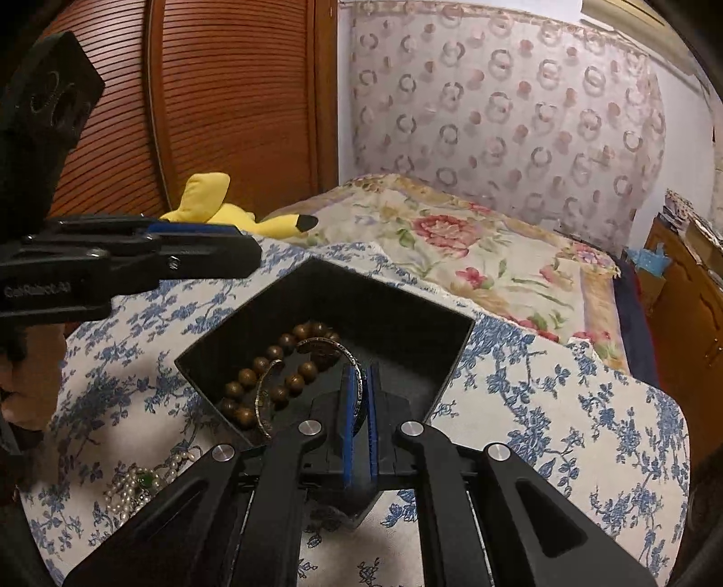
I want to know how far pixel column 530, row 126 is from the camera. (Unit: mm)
roughly 1251 mm

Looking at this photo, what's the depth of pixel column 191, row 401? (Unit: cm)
roughly 17.3 cm

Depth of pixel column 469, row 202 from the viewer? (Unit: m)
roughly 1.193 m

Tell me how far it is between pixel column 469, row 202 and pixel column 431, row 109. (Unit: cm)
roughly 91.7 cm

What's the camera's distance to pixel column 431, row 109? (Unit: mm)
roughly 1526 mm

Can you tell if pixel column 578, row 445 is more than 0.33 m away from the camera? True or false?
false

